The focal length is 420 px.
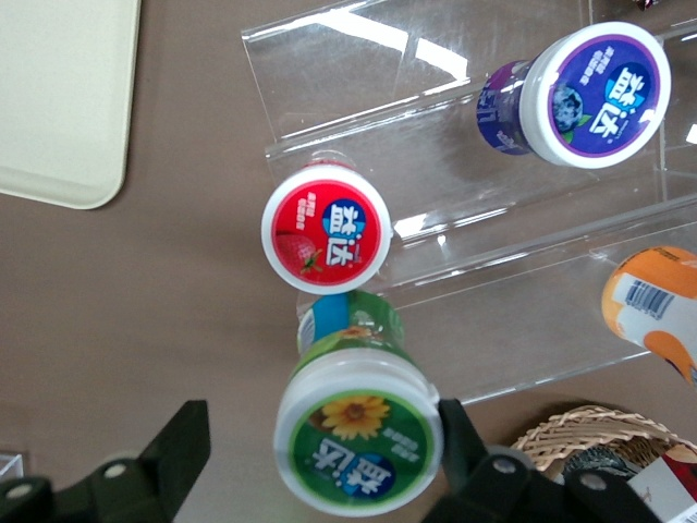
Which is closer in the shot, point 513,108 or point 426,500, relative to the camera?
point 513,108

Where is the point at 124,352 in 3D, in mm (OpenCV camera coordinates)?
(-202, 80, 368)

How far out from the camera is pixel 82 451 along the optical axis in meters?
0.393

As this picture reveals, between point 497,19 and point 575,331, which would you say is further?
point 497,19

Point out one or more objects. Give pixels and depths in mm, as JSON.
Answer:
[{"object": "orange-lidded bottle", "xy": [655, 312], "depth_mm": 177}, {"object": "wicker basket", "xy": [576, 437], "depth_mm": 351}, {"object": "purple-lidded bottle", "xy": [592, 94], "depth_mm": 163}, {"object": "green gum", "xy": [357, 441], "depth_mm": 131}, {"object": "red-lidded bottle", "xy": [326, 229], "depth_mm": 173}]

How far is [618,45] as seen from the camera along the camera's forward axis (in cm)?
15.9

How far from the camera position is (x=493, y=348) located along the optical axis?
0.218 m

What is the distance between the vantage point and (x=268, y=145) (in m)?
0.327

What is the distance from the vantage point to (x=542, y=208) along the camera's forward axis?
1.134ft

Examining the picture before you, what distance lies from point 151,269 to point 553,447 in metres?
0.370

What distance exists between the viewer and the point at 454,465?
0.116 metres

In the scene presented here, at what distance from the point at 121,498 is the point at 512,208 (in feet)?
1.075

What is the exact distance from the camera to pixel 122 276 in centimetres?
35.0

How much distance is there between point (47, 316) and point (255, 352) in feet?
0.588

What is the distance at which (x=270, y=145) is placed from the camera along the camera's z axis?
327 mm

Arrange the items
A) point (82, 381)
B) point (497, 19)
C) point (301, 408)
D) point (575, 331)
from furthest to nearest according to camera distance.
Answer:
1. point (82, 381)
2. point (497, 19)
3. point (575, 331)
4. point (301, 408)

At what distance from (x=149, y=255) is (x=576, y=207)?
0.356 metres

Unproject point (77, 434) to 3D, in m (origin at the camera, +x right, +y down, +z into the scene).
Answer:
(-0.257, 0.161, 0.387)
